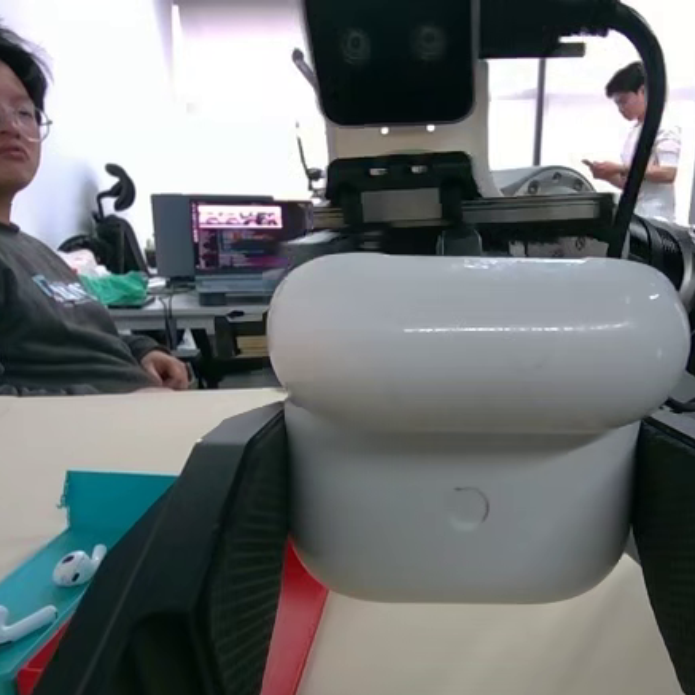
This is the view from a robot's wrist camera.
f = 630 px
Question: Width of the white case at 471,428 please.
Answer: Best guess: 4.9 centimetres.

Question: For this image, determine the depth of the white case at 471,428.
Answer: Its depth is about 7.8 centimetres.

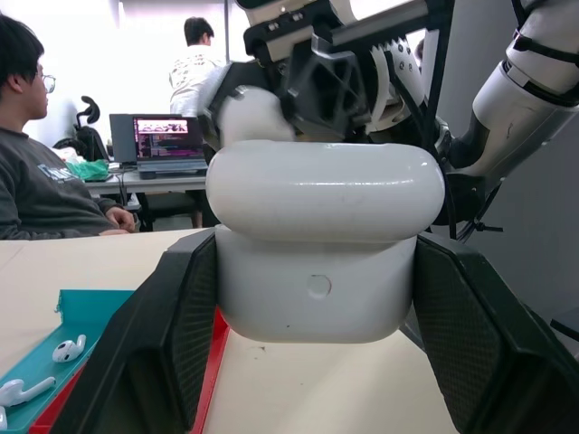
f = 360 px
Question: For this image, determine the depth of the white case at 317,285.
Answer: Its depth is about 8.6 centimetres.

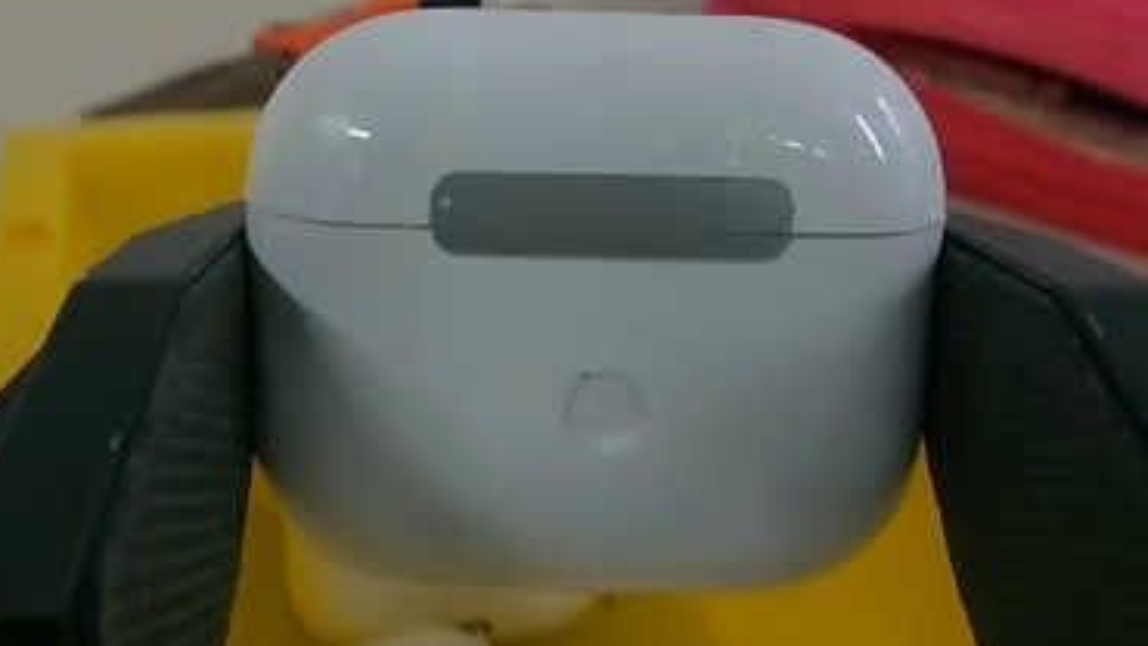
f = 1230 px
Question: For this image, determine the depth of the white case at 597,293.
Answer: Its depth is about 8.6 centimetres.

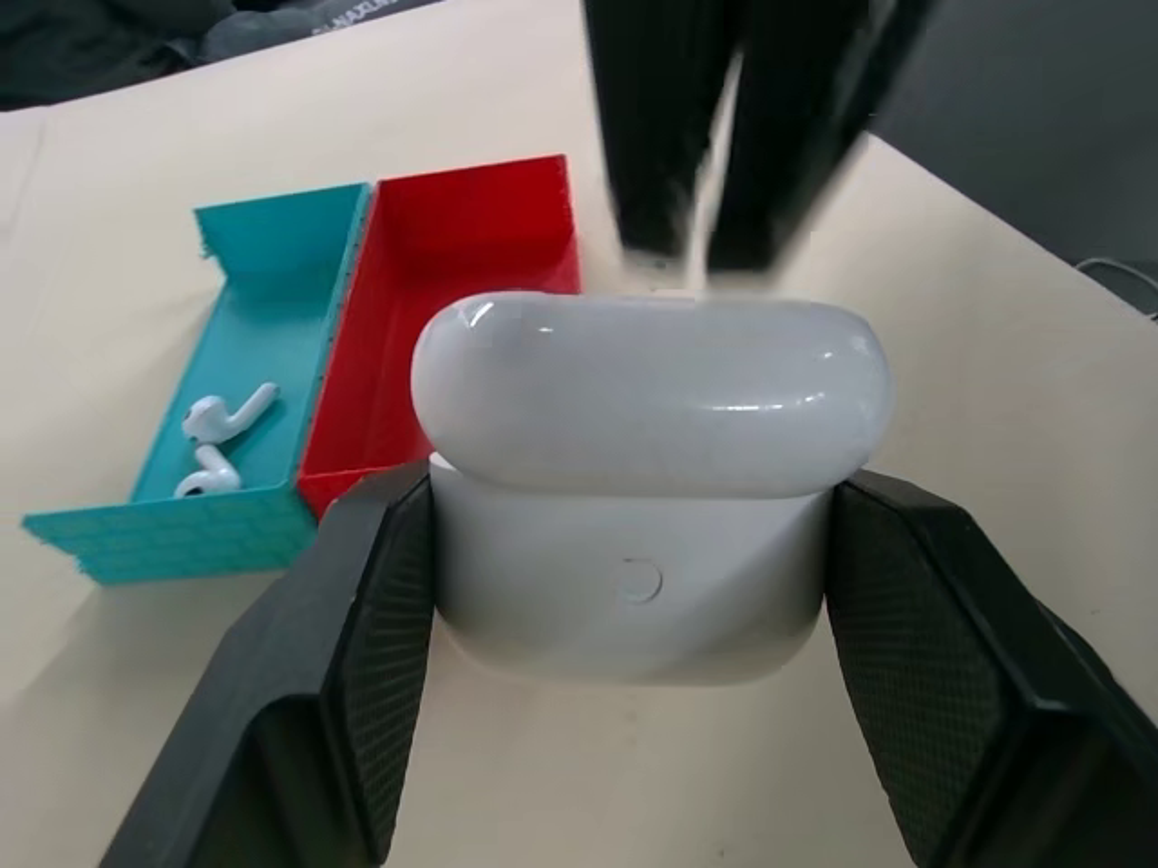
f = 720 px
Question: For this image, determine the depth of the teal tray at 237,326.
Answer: Its depth is about 35.4 centimetres.

